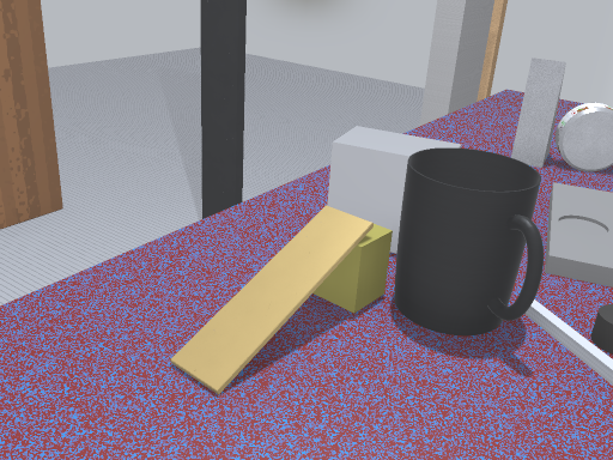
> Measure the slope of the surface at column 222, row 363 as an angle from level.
23 deg
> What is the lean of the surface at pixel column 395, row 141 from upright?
90 deg
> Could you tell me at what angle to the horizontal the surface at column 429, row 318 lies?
85 deg
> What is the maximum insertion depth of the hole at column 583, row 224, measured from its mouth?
4 mm
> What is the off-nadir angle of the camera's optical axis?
65 deg
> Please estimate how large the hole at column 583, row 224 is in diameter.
46 mm
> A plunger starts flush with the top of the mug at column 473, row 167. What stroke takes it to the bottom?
106 mm
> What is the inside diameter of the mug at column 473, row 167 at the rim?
91 mm
